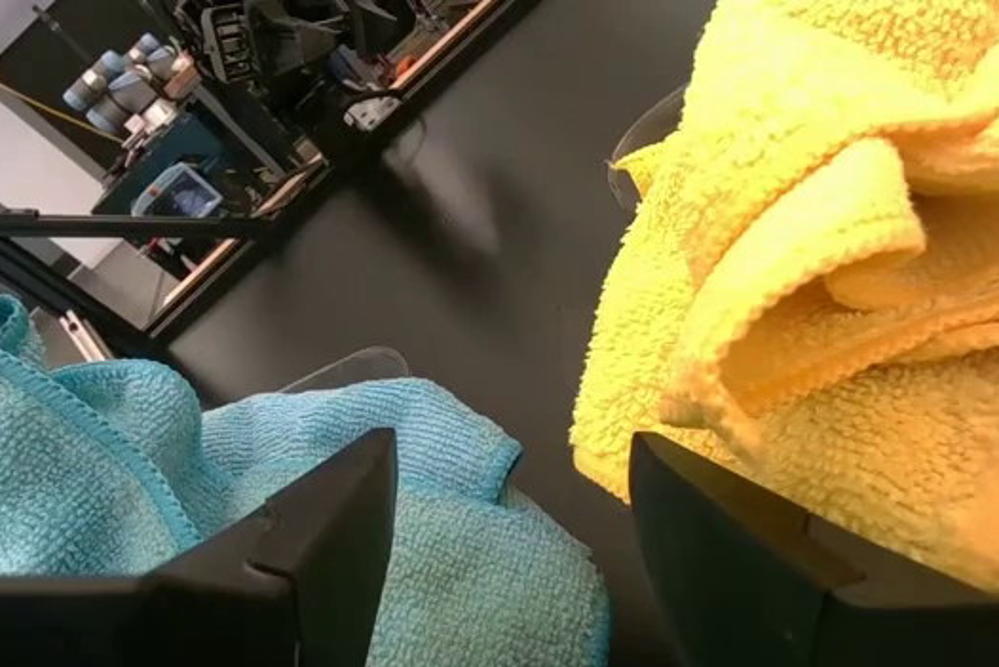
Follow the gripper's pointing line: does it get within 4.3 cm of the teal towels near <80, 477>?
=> no
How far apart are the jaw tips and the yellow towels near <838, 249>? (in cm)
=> The gap from the gripper tips to the yellow towels near <838, 249> is around 6 cm.
